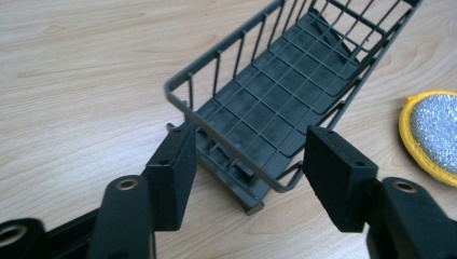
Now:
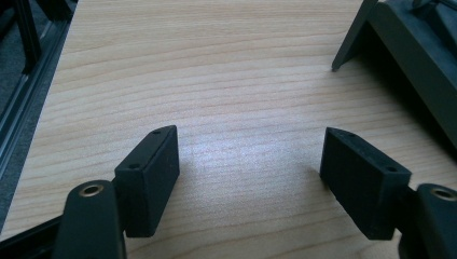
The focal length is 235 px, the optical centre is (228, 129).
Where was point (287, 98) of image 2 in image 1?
hidden
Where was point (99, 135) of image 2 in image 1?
hidden
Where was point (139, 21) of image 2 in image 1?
[35, 130]
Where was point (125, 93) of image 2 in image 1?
[37, 195]
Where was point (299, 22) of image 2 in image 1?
[156, 109]
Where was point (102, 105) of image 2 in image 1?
[22, 208]
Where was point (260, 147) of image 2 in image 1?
hidden
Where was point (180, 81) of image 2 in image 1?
[76, 177]
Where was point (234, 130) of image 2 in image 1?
hidden
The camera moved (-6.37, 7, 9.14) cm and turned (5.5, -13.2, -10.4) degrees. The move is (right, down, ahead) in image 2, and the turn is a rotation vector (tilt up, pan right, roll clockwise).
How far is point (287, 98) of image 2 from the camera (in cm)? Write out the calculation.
Same point in image 1: hidden, so can't triangulate
Estimated depth ≈ 13.2 cm
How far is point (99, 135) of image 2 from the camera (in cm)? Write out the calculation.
Same point in image 1: hidden, so can't triangulate
Estimated depth ≈ 11.9 cm
